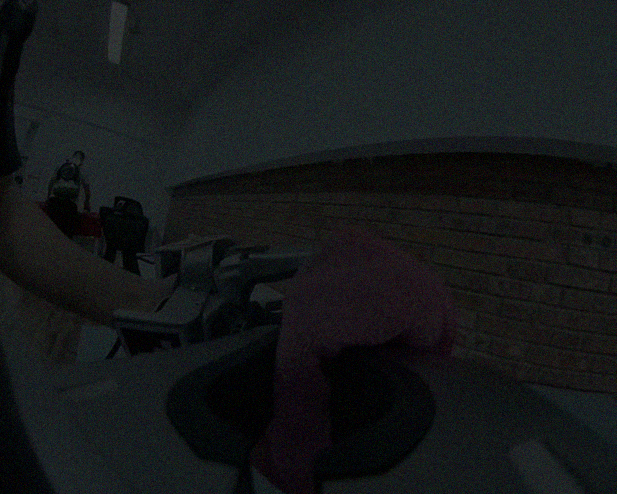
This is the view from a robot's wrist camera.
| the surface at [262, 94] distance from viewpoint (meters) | 1.2 |
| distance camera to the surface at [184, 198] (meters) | 2.4 |
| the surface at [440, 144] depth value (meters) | 0.5 |
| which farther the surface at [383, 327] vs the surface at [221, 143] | surface at [221, 143] |
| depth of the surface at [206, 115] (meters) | 2.0 |
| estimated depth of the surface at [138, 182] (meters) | 2.7 |
